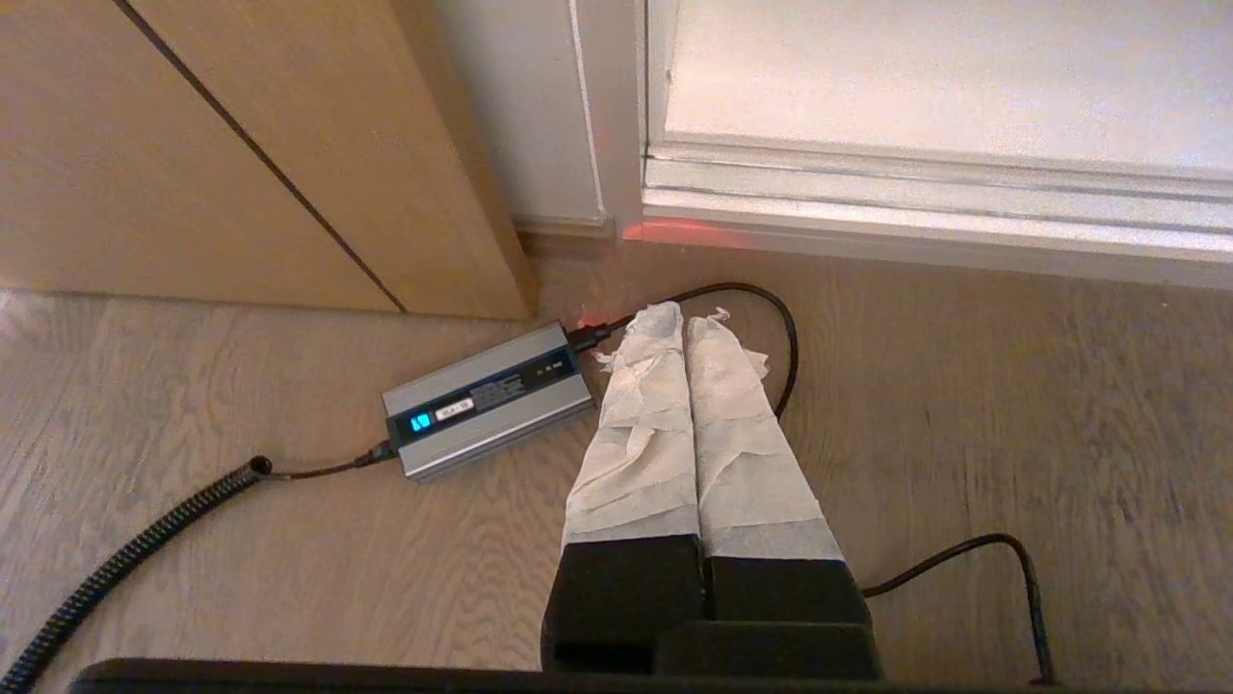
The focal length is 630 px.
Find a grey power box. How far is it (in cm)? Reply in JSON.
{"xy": [511, 388], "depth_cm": 70.7}
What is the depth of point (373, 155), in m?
0.475
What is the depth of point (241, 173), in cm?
51.2
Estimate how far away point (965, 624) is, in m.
0.653
